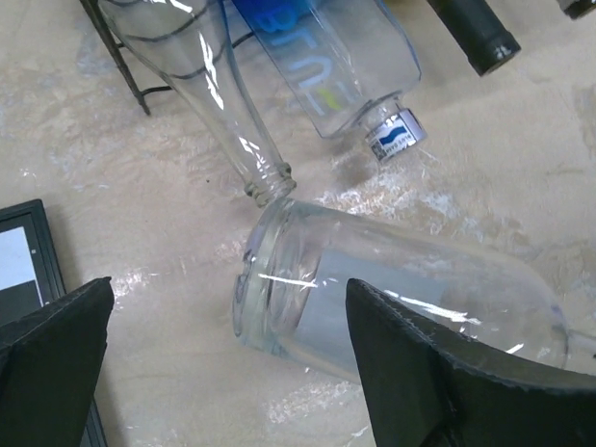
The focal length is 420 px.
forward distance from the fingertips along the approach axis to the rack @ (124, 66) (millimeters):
202
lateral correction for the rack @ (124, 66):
left
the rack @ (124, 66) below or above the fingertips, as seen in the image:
above
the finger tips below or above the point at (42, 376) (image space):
above
